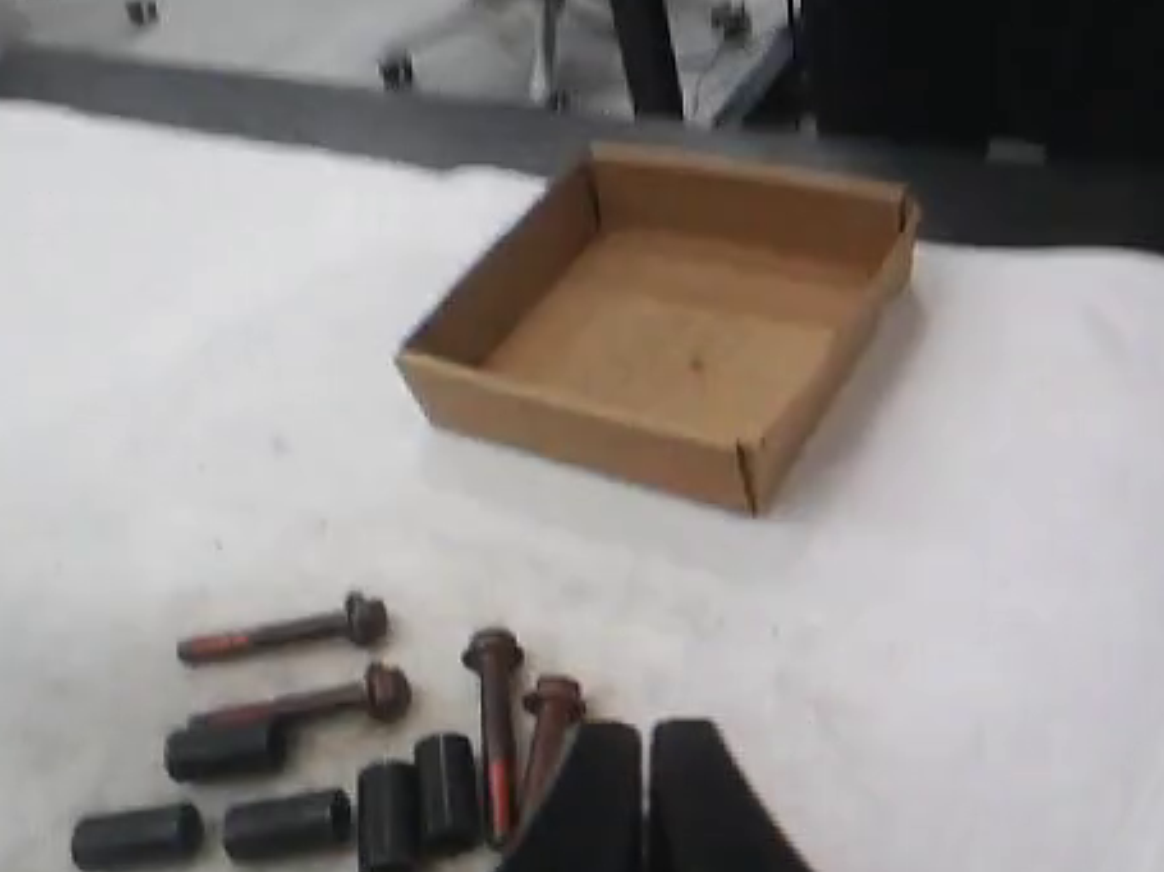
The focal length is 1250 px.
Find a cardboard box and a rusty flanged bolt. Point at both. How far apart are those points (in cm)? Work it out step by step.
Cardboard box: pixel (661, 328), depth ≈ 51.9 cm
Rusty flanged bolt: pixel (553, 699), depth ≈ 38.7 cm
Offset in the image plane ≈ 13.3 cm
Depth offset = 51.9 - 38.7 = 13.2 cm
Straight-line distance = sqrt(offset in the image plane^2 + depth offset^2) = sqrt(13.3^2 + 13.2^2) = 18.7 cm
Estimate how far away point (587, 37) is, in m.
2.225
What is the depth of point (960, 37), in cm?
84.4
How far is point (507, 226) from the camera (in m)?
0.535
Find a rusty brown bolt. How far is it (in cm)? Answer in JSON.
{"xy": [382, 691], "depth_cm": 39.9}
